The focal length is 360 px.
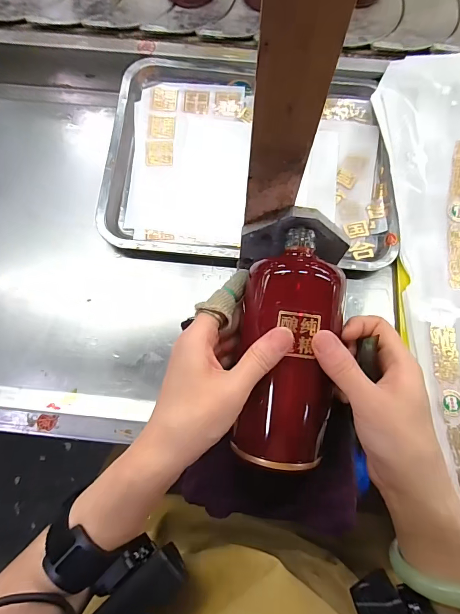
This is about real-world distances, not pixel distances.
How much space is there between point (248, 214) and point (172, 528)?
1.162ft

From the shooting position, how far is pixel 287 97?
0.20 metres

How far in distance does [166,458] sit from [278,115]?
22.1 centimetres

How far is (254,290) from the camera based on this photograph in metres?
0.29

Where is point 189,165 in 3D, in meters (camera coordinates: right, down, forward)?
(-0.051, -0.176, 0.450)

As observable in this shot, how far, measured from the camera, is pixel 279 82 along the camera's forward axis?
19.0cm

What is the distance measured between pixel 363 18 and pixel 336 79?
0.11 meters

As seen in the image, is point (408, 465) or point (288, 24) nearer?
point (288, 24)

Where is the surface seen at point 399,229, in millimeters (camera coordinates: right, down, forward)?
(192, -88, 410)

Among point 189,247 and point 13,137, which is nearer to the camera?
point 189,247

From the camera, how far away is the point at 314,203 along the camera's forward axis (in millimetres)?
434

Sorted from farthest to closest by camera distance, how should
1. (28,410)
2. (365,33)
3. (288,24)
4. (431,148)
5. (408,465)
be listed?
1. (365,33)
2. (431,148)
3. (28,410)
4. (408,465)
5. (288,24)

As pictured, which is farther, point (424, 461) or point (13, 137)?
point (13, 137)

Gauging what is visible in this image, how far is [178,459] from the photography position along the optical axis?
23.6 centimetres

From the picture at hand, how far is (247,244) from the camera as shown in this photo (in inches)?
13.43

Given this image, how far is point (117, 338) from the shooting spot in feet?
1.29

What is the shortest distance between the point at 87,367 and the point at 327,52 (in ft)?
1.12

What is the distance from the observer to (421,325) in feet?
1.29

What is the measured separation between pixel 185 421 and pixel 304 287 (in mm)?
136

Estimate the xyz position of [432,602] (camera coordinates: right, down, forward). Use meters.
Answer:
(0.138, 0.201, 0.246)

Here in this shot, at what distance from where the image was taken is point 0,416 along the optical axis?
36.6 centimetres

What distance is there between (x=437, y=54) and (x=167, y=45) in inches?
13.43

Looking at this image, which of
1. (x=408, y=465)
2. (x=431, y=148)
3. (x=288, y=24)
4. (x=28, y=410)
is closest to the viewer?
(x=288, y=24)
